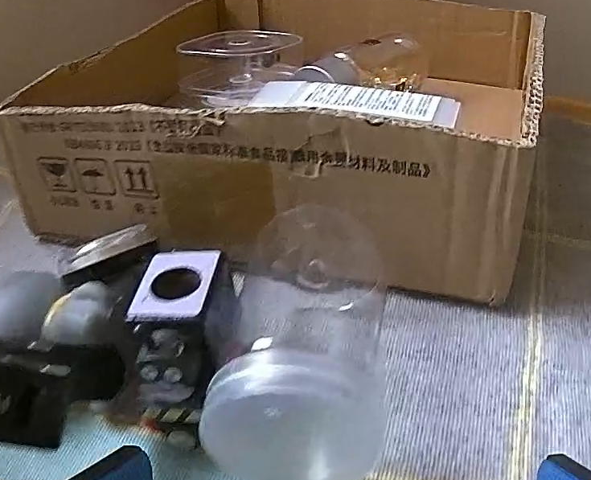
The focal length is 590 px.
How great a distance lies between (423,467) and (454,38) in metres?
0.33

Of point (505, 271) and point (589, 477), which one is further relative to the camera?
point (505, 271)

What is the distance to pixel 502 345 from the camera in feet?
0.73

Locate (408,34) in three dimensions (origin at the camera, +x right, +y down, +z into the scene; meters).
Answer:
(0.080, -0.153, 0.420)

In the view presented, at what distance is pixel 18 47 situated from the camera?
54.9 centimetres

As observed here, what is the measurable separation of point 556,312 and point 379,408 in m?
0.11

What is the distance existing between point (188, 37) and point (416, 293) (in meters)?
0.28

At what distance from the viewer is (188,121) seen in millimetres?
234

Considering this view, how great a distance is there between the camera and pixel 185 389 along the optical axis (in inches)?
6.92

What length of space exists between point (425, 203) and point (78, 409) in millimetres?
152

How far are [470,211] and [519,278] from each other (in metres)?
0.06

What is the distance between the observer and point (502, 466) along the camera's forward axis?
0.18 meters

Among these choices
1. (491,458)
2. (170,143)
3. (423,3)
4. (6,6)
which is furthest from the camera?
(6,6)

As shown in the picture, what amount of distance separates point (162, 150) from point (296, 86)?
61 millimetres

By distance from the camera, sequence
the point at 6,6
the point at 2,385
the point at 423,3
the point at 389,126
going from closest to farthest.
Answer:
the point at 2,385, the point at 389,126, the point at 423,3, the point at 6,6

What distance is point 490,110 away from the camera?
1.240 ft

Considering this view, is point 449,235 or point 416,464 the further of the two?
point 449,235

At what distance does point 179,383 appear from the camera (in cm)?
17.6

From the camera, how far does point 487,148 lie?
197 millimetres

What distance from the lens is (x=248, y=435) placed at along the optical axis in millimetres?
161

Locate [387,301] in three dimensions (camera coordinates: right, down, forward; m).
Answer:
(0.038, 0.025, 0.246)

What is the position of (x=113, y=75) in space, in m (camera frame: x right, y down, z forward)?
(-0.113, -0.104, 0.354)

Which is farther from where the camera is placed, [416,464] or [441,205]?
[441,205]
